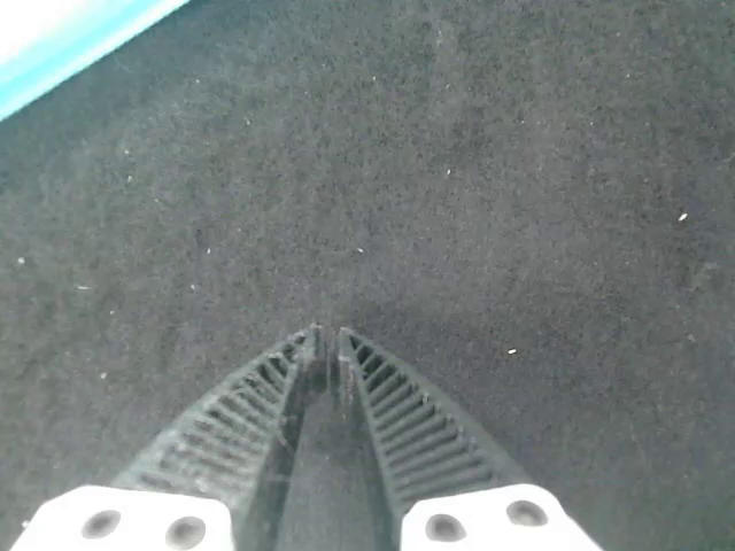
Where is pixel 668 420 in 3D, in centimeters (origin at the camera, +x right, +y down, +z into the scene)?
(8.6, 4.2, 14.6)

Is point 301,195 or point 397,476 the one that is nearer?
point 397,476

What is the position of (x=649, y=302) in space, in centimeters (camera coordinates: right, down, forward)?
(8.2, 0.9, 14.9)

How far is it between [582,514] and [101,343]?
0.14 m

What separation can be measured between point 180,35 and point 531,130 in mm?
109

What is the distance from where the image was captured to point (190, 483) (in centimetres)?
8.7

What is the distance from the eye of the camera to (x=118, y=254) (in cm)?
15.5

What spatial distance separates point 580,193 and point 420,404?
84 millimetres

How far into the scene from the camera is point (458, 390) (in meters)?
0.15

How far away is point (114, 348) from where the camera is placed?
0.503 feet

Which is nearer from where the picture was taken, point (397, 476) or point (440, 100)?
point (397, 476)

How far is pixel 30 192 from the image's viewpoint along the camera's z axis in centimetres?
15.7

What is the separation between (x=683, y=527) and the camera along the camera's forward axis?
14.4cm

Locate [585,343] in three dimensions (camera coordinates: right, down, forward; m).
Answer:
(0.064, 0.021, 0.148)

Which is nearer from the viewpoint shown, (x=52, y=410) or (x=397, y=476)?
(x=397, y=476)

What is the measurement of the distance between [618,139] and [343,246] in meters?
0.09

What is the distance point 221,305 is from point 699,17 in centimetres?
16.7

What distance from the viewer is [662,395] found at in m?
0.15

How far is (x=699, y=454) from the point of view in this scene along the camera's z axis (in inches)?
5.73

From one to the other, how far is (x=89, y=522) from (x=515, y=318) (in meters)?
0.11

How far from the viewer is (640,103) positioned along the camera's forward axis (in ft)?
0.50
